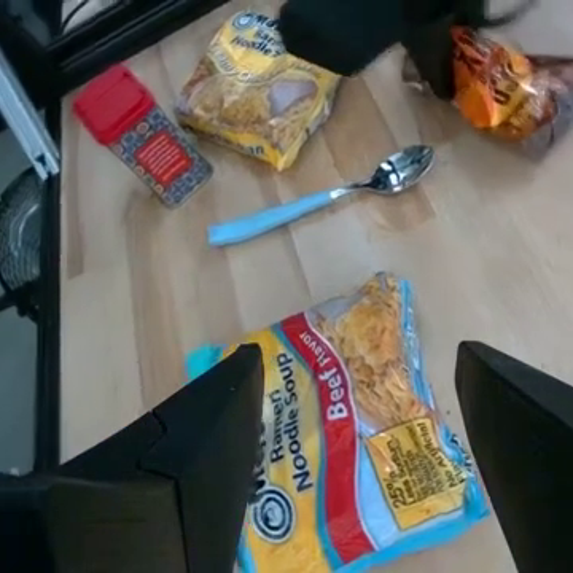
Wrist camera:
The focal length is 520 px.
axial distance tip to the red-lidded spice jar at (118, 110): 25cm
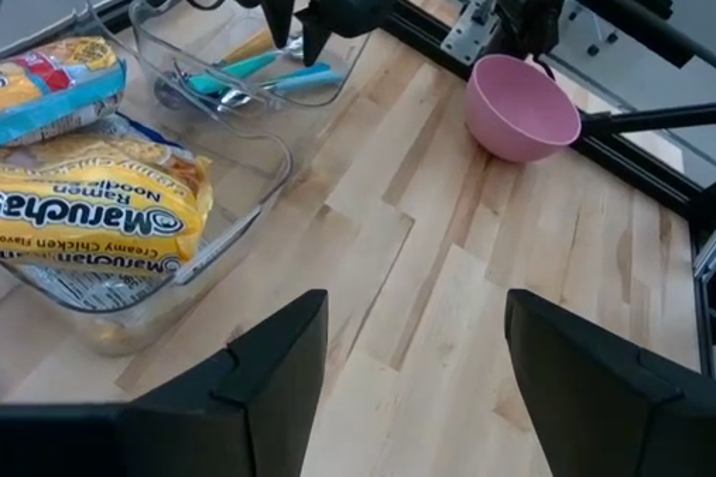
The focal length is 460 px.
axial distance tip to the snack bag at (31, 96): 18cm
